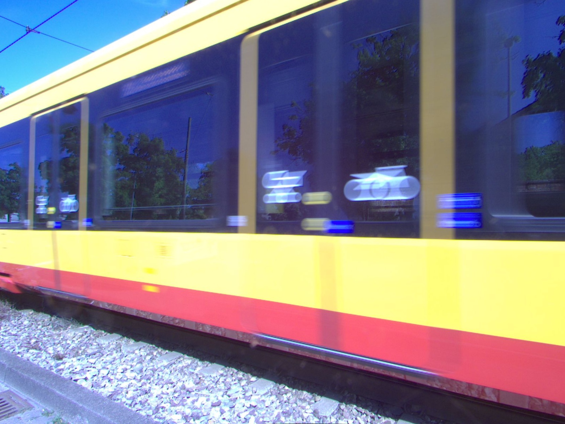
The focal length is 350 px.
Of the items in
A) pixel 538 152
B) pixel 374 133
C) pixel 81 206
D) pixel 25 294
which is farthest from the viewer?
pixel 25 294

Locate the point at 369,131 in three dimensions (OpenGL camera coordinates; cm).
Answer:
(121, 107, -472)

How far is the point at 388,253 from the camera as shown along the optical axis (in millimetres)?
2133

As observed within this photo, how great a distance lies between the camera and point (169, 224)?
3.40m

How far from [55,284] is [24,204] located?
123cm

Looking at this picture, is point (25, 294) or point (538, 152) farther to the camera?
point (25, 294)

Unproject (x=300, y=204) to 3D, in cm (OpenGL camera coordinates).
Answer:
(14, 5, -253)

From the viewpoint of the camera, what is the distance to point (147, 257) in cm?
360

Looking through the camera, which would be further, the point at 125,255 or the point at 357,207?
the point at 125,255

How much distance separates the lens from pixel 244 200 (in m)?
2.76

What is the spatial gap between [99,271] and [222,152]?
2.27 meters

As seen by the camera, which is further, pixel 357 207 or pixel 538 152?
pixel 357 207

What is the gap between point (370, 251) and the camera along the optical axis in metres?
2.20

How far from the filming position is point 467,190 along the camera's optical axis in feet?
6.61

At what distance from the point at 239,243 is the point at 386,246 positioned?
4.01 feet

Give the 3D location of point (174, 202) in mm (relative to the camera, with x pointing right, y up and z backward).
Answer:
(-1059, 84, -3524)

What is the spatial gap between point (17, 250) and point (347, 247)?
555 cm

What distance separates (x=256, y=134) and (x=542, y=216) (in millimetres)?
4448

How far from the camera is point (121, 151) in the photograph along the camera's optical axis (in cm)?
776

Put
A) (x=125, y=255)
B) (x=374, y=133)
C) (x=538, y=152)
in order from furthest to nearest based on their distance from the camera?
(x=374, y=133) > (x=125, y=255) > (x=538, y=152)

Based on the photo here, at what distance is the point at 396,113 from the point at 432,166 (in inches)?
16.2

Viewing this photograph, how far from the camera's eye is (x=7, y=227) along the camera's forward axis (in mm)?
5835

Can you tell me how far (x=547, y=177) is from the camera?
1781 millimetres
